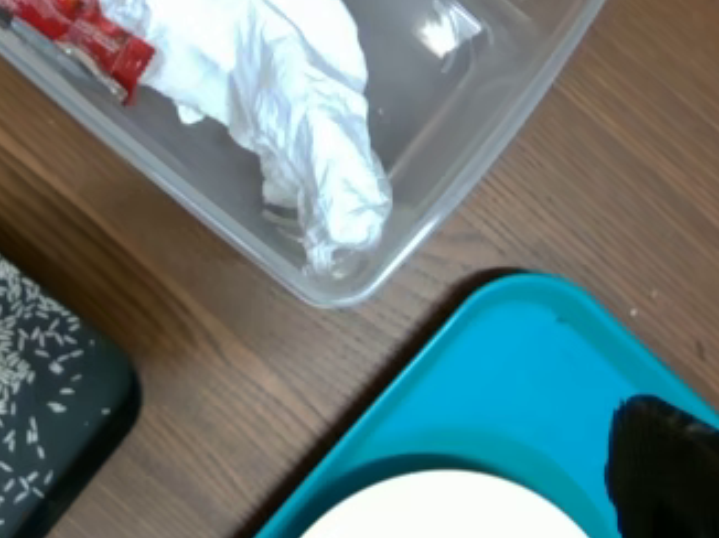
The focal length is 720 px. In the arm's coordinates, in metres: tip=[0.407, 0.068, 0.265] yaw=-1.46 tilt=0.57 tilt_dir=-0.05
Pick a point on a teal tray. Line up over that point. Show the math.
Teal tray: at (506, 395)
Going straight down, the gripper lands at: (215, 294)
Gap right in the picture ≈ 0.151 m
Gap up in the picture ≈ -0.053 m
Picture right, in the arm's axes = (cos(yaw), sin(yaw)) = (cos(-1.46), sin(-1.46)) = (0.111, -0.994)
Picture up, in the arm's axes = (-sin(yaw), cos(yaw)) = (0.994, 0.111)
Move = gap right · picture right + gap up · picture up = 0.151 · (0.111, -0.994) + (-0.053) · (0.994, 0.111) = (-0.036, -0.156) m
Target = tip + move = (0.407, 0.068) + (-0.036, -0.156) = (0.371, -0.088) m
Length of the move = √((-0.036)² + (-0.156)²) = 0.160 m
Lined up before moving (within 0.02 m)? 0.160 ≥ 0.02, so no
